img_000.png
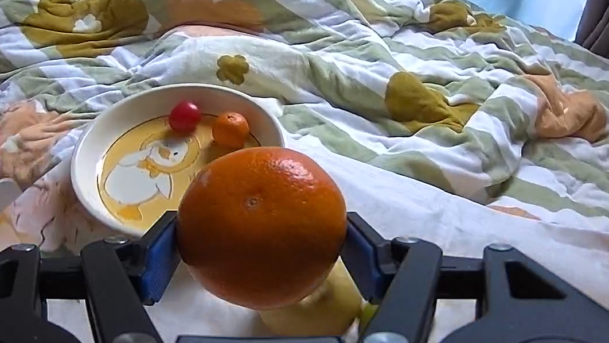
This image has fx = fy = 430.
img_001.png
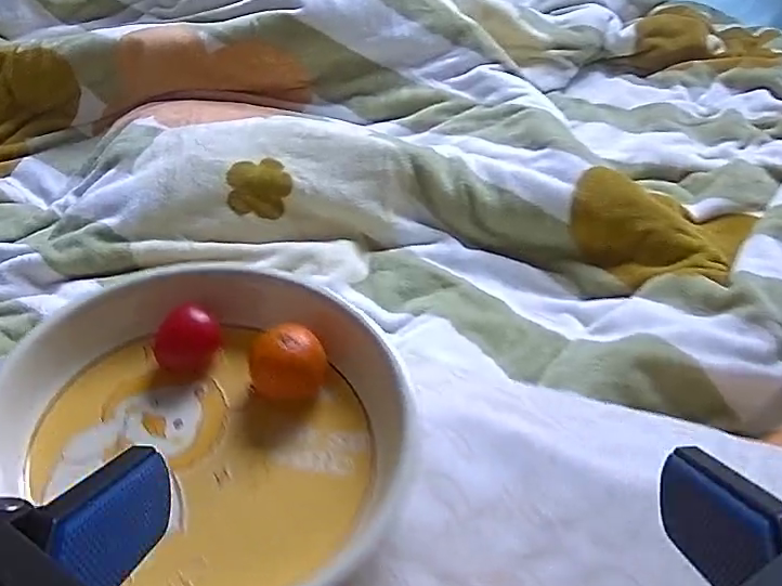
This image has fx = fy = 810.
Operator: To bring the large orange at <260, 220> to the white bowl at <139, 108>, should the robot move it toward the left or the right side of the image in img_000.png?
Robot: left
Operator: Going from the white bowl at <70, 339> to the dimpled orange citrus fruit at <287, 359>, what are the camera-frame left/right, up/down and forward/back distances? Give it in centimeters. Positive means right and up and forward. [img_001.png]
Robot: (10.8, -0.5, -1.4)
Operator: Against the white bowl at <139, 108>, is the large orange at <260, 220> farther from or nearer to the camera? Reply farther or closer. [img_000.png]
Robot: closer
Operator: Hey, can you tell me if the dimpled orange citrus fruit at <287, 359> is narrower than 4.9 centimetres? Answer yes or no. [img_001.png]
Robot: yes
